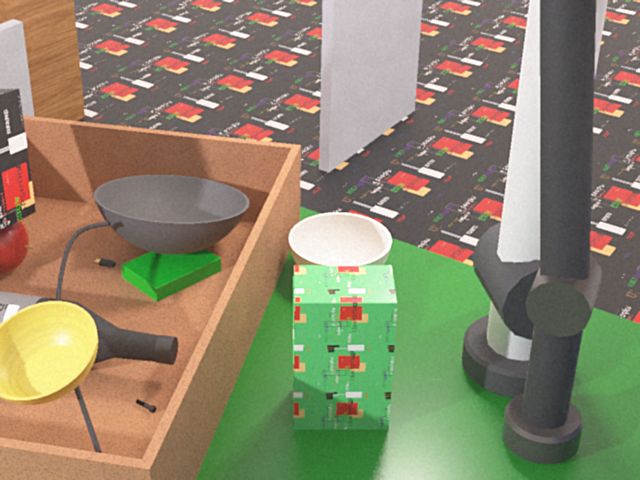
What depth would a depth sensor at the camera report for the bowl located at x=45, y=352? 108.8 centimetres.
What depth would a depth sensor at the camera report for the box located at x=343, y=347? 108.6 centimetres.
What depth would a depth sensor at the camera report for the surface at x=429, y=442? 112.8 centimetres.
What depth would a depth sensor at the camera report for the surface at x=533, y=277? 111.3 centimetres.
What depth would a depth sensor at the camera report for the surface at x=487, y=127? 355.0 centimetres.
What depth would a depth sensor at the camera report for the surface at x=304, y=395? 111.6 centimetres.
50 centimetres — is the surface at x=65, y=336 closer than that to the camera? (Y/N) N.
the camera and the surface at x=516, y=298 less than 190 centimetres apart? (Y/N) Y.
